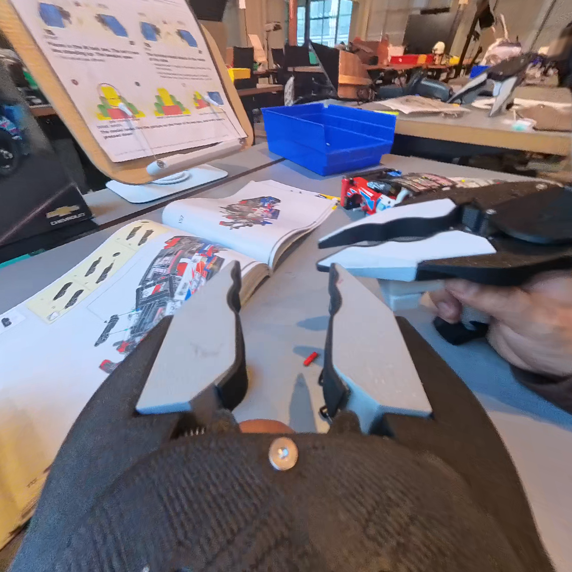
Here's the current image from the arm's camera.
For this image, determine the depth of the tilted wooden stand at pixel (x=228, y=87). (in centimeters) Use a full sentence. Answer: Relative to the camera, the tilted wooden stand at pixel (x=228, y=87) sits at a depth of 50.1 cm.
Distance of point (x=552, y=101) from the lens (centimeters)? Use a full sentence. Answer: Point (x=552, y=101) sits 81.8 cm from the camera.
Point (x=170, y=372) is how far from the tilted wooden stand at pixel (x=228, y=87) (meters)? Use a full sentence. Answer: The real-world distance between the tilted wooden stand at pixel (x=228, y=87) and point (x=170, y=372) is approximately 0.622 m.
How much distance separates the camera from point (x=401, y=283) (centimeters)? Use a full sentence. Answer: The camera sees point (x=401, y=283) at a depth of 16.7 cm.
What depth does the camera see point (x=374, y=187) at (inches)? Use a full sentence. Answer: Point (x=374, y=187) appears at a camera distance of 14.5 in.
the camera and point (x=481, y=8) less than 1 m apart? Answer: No.
